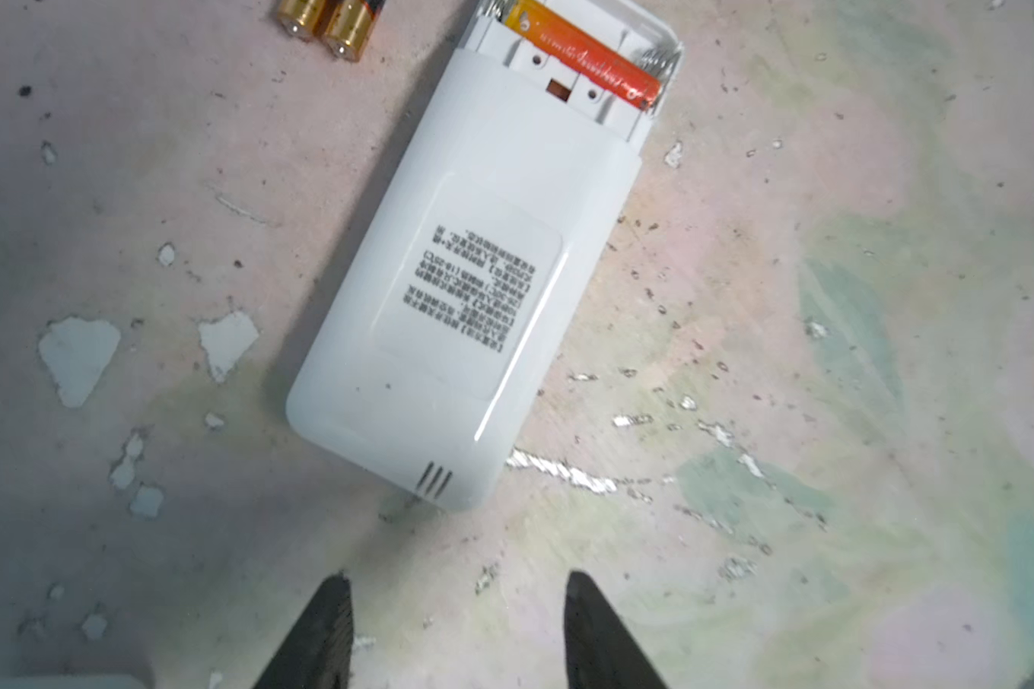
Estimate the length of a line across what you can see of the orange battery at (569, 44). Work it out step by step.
Physical size ≈ 4.3 cm
Edges: (508, 4), (654, 100)
Size in pixels = √((654 - 508)² + (100 - 4)²) = 175 px
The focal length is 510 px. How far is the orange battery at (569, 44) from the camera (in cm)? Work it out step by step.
Depth = focal length × physical size / size in pixels = 510 × 4.3 / 175 = 12.5 cm
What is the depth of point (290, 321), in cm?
13.2
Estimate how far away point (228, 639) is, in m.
0.130
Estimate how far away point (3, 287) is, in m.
0.125
